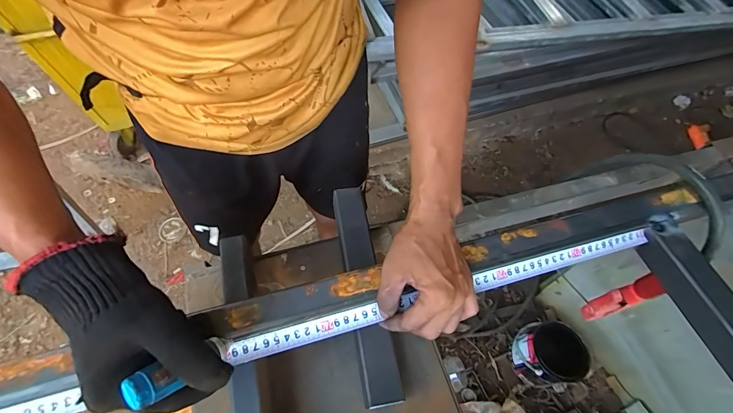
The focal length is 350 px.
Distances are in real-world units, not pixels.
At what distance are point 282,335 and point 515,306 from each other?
108.4 cm

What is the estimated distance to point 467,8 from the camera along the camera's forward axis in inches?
11.94

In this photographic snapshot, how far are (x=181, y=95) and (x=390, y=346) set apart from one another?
34.8 centimetres

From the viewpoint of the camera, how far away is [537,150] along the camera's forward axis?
162.1 centimetres

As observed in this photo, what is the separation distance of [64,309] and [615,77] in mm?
1864

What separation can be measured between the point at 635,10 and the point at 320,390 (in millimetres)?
1764

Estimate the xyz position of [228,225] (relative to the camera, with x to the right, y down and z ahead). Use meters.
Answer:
(-0.241, 0.034, 0.609)

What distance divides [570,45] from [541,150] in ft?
1.576

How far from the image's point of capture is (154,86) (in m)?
0.352

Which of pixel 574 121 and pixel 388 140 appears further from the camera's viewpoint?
pixel 574 121

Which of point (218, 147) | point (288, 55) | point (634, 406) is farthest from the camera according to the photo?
point (634, 406)

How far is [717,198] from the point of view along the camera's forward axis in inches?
17.19

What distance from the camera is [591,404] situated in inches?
42.12

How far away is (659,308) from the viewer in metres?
0.769

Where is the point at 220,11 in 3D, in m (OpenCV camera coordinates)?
(-0.109, -0.146, 0.259)

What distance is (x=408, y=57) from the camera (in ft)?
1.083

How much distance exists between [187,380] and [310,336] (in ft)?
0.390

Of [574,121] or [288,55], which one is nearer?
[288,55]

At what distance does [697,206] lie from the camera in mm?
448

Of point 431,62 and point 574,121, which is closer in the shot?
point 431,62

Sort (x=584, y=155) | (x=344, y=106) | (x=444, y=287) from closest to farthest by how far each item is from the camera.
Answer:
(x=444, y=287) → (x=344, y=106) → (x=584, y=155)

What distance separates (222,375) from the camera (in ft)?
0.836

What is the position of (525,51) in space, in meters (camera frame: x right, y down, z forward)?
(0.587, -0.573, 1.283)
